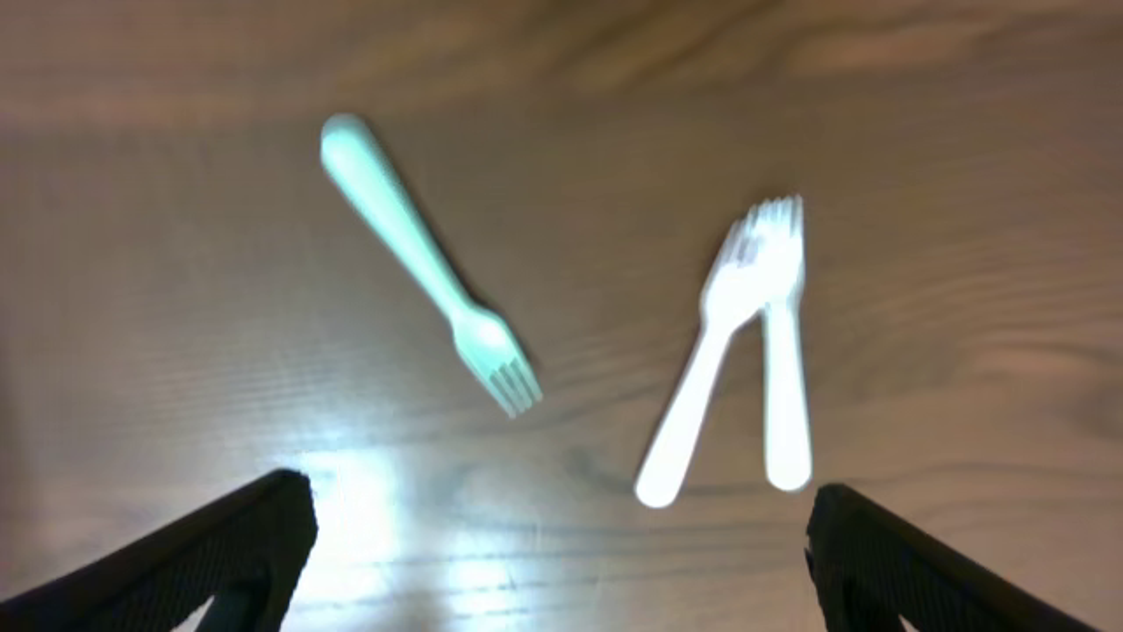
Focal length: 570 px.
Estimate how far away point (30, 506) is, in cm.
27.1
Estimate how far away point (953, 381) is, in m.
0.318
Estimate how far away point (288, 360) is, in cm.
27.3
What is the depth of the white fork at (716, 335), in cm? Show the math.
Physical size ≈ 14.8 cm
Endpoints: (647, 504), (754, 244)
Apparent size = sqrt((754 - 647)^2 + (504 - 244)^2) = 281 px
Depth = focal length * physical size / apparent size = 570 * 14.8 / 281 = 30.0 cm
